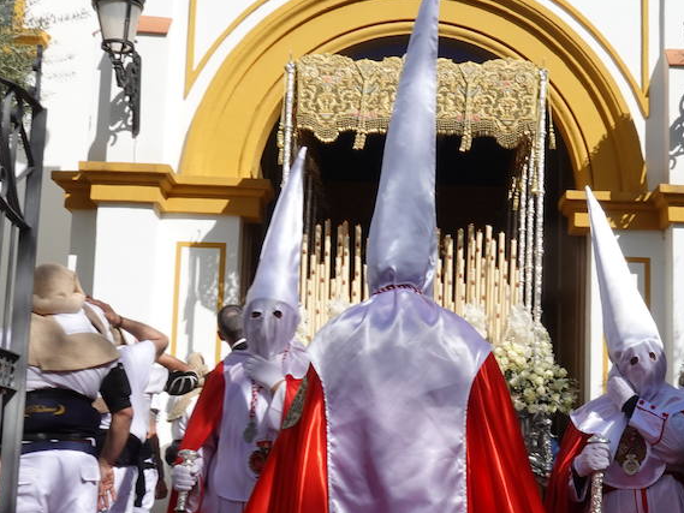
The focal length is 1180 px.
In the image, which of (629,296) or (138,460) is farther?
(138,460)

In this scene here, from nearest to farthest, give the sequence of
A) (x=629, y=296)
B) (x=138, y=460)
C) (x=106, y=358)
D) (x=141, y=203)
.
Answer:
(x=629, y=296)
(x=106, y=358)
(x=138, y=460)
(x=141, y=203)

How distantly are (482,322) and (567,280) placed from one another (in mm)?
2358

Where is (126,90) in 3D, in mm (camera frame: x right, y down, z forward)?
(-1763, -1360, 10152)

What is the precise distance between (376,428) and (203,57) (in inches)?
304

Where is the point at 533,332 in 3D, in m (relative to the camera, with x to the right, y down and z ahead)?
(1.49, 0.59, 9.12)

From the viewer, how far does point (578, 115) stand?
34.8 ft

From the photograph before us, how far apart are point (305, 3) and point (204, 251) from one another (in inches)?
95.1

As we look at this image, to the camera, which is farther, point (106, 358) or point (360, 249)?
point (360, 249)

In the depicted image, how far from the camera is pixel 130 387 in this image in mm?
5780

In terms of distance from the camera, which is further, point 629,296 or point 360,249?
point 360,249

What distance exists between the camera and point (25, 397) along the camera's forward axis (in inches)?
201

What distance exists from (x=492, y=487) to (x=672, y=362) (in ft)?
22.4

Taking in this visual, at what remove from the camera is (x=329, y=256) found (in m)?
10.1

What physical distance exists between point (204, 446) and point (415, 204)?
176 cm

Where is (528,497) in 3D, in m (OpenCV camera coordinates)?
(0.55, 0.72, 3.45)

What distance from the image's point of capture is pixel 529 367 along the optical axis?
859 cm

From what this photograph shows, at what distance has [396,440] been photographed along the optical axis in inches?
133

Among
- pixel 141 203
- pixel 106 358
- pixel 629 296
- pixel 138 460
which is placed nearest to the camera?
pixel 629 296

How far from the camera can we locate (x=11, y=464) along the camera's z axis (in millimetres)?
4787

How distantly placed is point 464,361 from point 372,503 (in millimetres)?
497

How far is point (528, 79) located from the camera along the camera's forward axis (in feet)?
32.8

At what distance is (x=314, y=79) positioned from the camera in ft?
33.1
